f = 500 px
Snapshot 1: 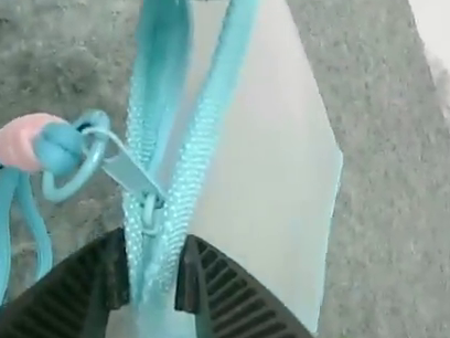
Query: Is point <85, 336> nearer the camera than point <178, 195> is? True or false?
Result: True.
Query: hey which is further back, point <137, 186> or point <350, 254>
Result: Point <350, 254>.
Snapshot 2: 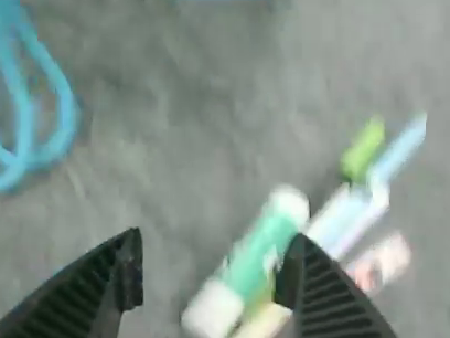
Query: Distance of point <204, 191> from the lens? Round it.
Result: 10 inches.
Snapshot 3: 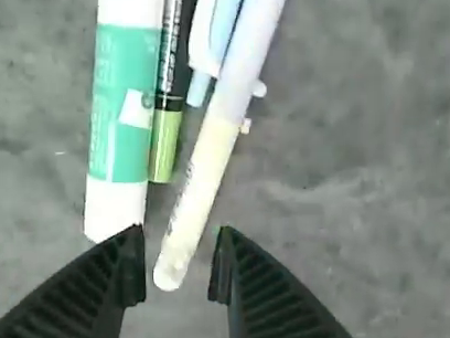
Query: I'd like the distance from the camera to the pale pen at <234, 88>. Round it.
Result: 6 inches.
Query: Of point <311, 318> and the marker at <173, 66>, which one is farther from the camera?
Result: The marker at <173, 66>.
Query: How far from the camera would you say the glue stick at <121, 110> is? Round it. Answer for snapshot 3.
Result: 6 inches.
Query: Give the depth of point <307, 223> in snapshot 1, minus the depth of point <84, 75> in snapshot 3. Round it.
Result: 5 inches.
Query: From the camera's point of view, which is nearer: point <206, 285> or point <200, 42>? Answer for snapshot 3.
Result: Point <200, 42>.
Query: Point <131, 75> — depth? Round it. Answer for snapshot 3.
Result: 6 inches.
